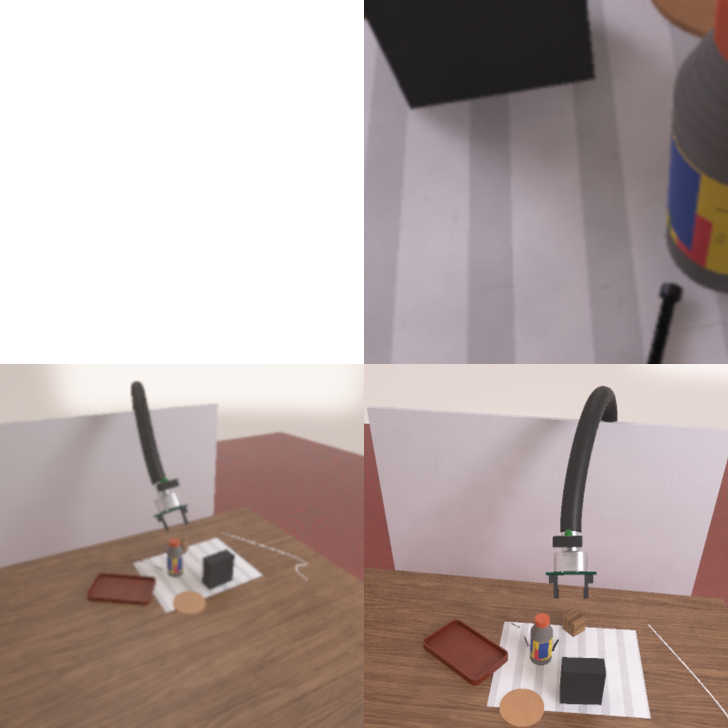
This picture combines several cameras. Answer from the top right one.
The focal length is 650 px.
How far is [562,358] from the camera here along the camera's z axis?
0.704ft

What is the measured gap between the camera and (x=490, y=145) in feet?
0.883

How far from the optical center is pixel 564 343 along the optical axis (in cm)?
21.8

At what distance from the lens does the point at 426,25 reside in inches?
9.79

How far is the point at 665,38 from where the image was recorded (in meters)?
0.288

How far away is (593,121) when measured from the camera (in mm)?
269

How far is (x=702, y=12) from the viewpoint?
0.946 feet

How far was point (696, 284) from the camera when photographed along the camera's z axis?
0.223 m
